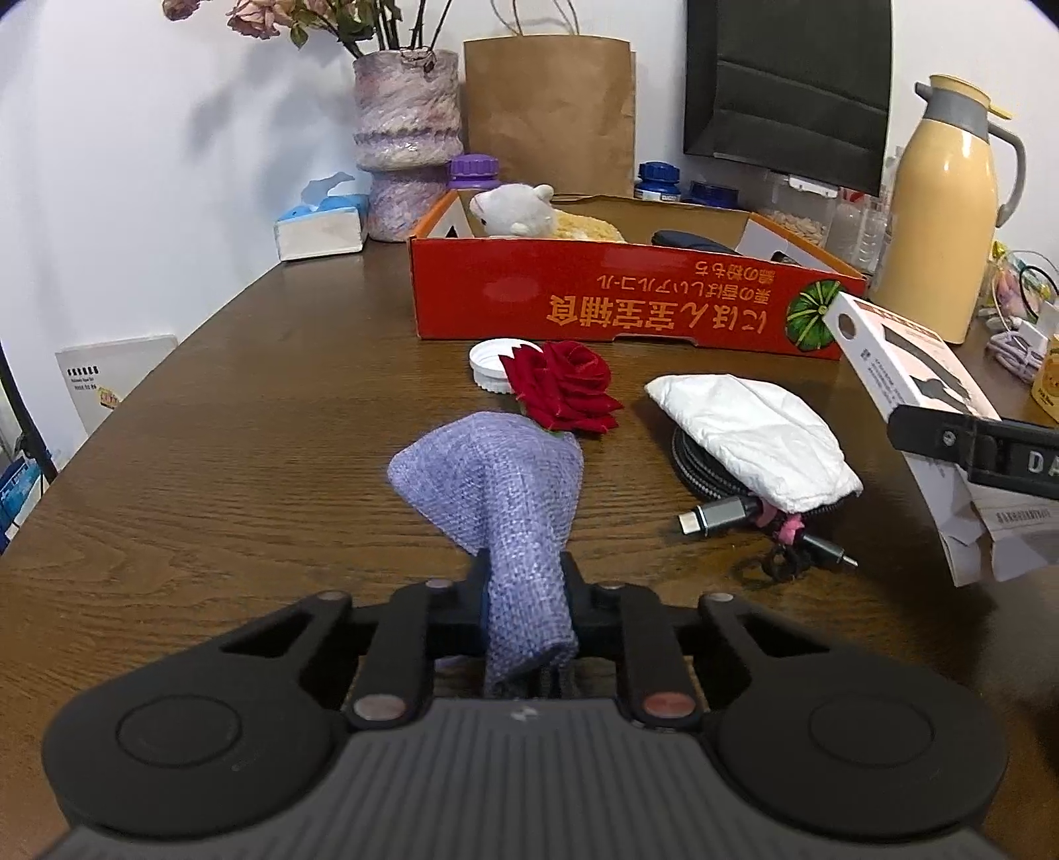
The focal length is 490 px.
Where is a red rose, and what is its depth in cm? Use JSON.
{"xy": [560, 384], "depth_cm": 22.8}
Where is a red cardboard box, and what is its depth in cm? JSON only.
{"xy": [476, 288], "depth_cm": 29.3}
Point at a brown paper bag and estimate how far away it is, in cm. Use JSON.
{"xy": [549, 106], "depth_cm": 47.6}
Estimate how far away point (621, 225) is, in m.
0.473
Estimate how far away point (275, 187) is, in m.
0.585
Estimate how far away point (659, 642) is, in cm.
7.7
